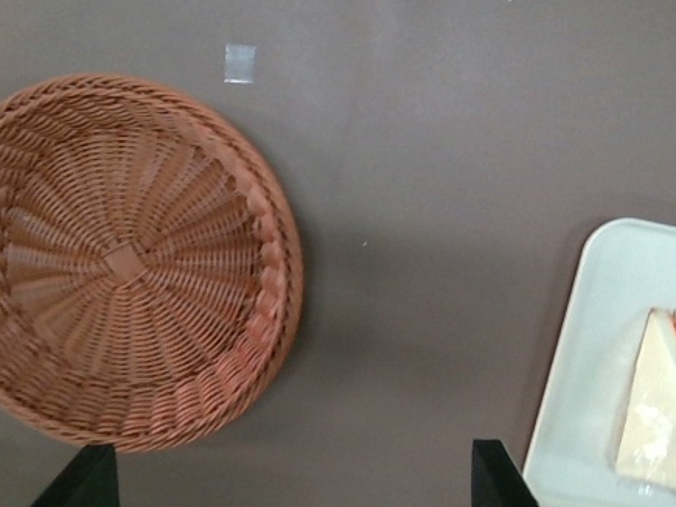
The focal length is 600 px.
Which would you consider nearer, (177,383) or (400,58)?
(400,58)

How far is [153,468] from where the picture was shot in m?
0.548

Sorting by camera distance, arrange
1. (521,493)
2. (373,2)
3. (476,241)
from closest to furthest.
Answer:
(521,493)
(373,2)
(476,241)

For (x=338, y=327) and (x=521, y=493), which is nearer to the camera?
(x=521, y=493)

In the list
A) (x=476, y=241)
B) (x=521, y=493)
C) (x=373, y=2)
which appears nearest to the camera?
(x=521, y=493)

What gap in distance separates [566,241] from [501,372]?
0.402 ft

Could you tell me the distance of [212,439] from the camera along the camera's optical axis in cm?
53.9

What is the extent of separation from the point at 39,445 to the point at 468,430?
1.263 feet

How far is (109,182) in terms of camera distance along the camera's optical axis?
0.489 metres

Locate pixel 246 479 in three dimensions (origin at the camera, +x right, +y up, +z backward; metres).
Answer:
(-0.082, -0.202, -0.545)

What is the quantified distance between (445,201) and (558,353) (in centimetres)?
15.8

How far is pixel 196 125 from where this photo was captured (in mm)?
432

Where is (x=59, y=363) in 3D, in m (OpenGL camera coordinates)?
(-0.237, -0.093, -0.515)

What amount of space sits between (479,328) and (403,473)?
0.146 m

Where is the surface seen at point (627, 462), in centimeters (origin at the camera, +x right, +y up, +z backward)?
(24.8, -17.9, -52.2)

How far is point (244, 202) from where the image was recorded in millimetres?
483

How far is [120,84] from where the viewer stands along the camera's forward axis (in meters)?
0.427

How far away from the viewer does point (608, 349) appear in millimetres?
504

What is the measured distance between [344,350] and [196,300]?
131mm

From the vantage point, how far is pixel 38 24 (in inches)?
18.88

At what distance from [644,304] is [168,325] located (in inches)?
15.52

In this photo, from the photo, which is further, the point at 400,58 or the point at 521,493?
the point at 400,58

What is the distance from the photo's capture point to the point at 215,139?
1.418 ft
